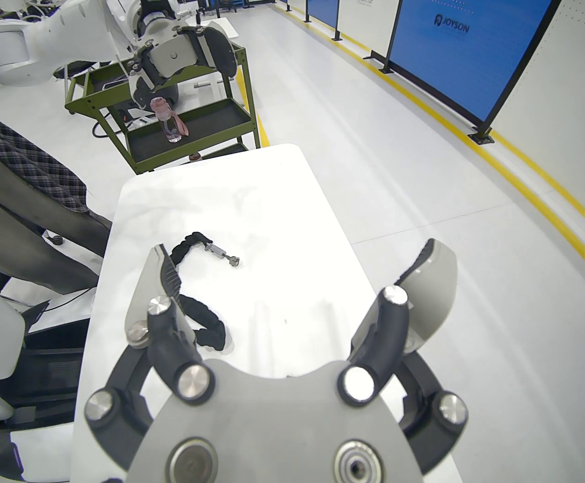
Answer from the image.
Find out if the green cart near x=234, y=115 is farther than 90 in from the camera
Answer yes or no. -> no
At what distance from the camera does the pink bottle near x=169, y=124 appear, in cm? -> about 114.3 cm
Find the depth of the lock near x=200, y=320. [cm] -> about 42.8 cm
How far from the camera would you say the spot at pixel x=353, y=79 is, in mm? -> about 2374 mm
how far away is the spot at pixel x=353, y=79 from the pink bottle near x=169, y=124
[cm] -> about 221.8 cm
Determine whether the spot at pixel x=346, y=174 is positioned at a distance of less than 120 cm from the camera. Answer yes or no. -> no
